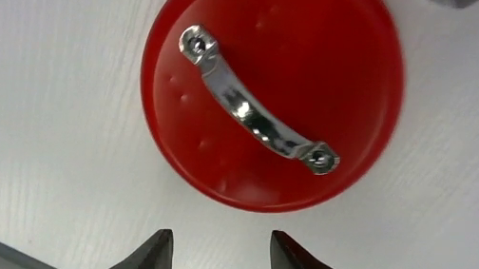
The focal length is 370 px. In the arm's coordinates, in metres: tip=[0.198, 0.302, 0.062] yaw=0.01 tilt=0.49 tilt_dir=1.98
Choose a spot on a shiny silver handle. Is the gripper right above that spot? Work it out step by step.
Shiny silver handle: at (199, 46)
Spot straight below the gripper: (235, 203)
Offset right in the image ≈ -0.012 m
Offset up in the image ≈ 0.070 m
Image right, in the arm's axes = (cos(yaw), sin(yaw)) = (cos(0.01), sin(0.01)) = (1.000, 0.010)
Image up, in the arm's axes = (-sin(yaw), cos(yaw)) = (-0.010, 1.000)
Move = offset right * image right + offset up * image up = -0.012 * (1.000, 0.010) + 0.070 * (-0.010, 1.000) = (-0.013, 0.070) m
Target = tip + move = (0.198, 0.302) + (-0.013, 0.070) = (0.185, 0.372) m
Distance to move = sqrt((-0.013)^2 + 0.070^2) = 0.071 m
Lined up (within 0.02 m)? 0.071 >= 0.02, so no
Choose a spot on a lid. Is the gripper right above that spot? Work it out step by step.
Lid: at (273, 65)
Spot straight below the gripper: (235, 203)
Offset right in the image ≈ 0.017 m
Offset up in the image ≈ 0.064 m
Image right, in the arm's axes = (cos(yaw), sin(yaw)) = (cos(0.01), sin(0.01)) = (1.000, 0.010)
Image up, in the arm's axes = (-sin(yaw), cos(yaw)) = (-0.010, 1.000)
Move = offset right * image right + offset up * image up = 0.017 * (1.000, 0.010) + 0.064 * (-0.010, 1.000) = (0.016, 0.064) m
Target = tip + move = (0.198, 0.302) + (0.016, 0.064) = (0.214, 0.366) m
Distance to move = sqrt(0.016^2 + 0.064^2) = 0.066 m
Lined up (within 0.02 m)? 0.066 >= 0.02, so no
